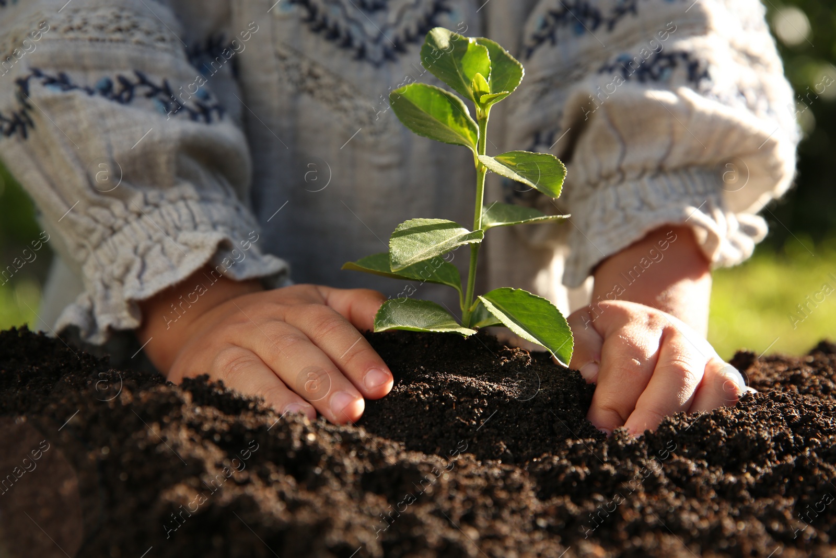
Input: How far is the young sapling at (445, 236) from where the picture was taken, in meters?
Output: 0.31
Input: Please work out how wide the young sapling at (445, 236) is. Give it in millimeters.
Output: 91
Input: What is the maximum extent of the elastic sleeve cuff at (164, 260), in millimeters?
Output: 113
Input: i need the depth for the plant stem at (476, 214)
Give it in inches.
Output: 13
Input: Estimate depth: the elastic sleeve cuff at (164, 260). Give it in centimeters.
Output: 41
